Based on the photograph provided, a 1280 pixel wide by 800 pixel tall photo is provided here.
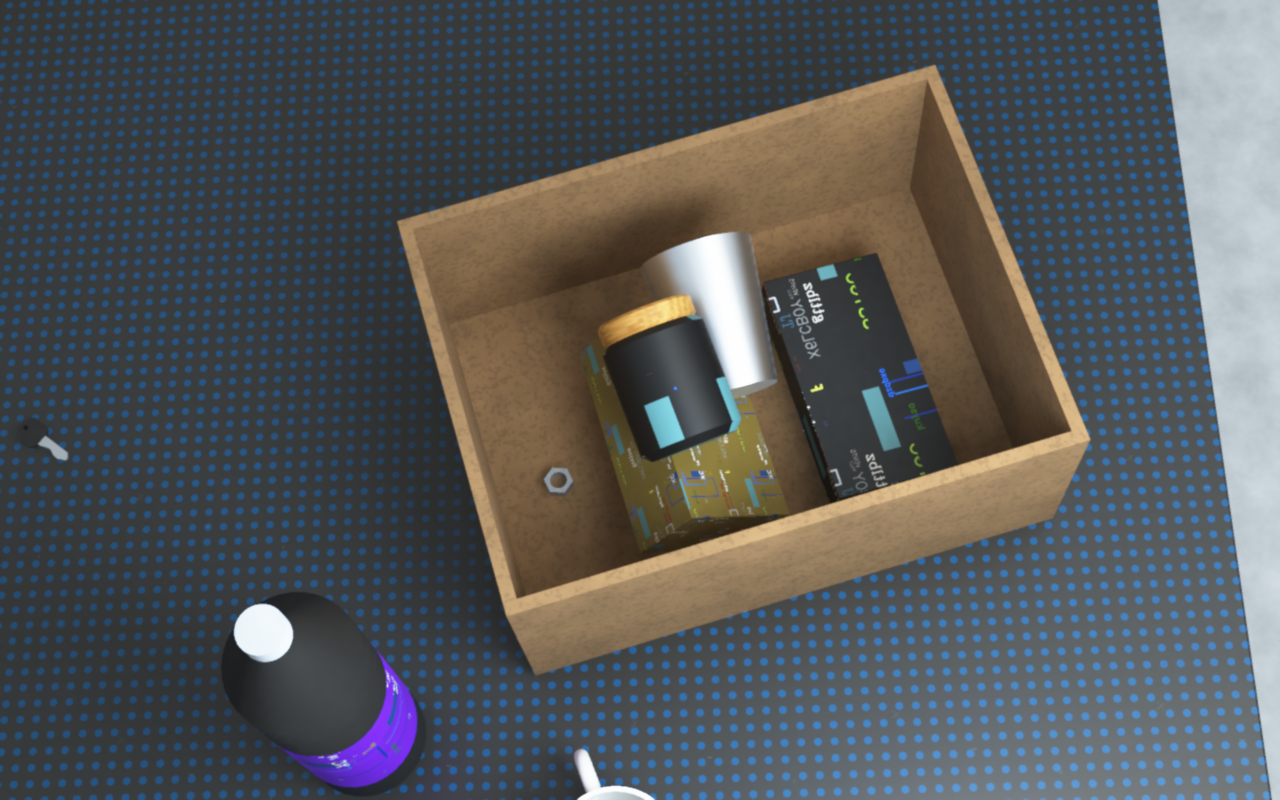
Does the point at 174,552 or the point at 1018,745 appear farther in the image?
the point at 174,552

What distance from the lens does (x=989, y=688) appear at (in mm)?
1349

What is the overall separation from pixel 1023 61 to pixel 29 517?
2.853 feet

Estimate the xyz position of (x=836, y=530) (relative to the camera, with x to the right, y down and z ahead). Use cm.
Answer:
(13.2, 8.7, 125.5)

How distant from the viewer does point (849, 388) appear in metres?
1.390

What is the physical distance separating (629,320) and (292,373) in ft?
1.132

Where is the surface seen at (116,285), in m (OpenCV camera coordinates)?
(-0.421, -0.092, 1.508)

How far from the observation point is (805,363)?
4.585 feet

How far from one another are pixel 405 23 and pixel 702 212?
0.339m

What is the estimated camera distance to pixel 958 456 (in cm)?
141.1

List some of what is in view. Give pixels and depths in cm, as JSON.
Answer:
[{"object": "box", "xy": [855, 378], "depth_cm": 139.4}, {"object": "cup", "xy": [721, 303], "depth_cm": 131.2}]

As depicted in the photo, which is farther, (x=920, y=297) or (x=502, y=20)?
(x=502, y=20)

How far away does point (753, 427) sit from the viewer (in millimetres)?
1375

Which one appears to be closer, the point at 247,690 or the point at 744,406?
the point at 247,690

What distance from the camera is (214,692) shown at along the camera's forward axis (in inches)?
54.40

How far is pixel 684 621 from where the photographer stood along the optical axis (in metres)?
1.355

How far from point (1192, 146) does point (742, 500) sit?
4.031ft

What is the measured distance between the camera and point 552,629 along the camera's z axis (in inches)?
50.13
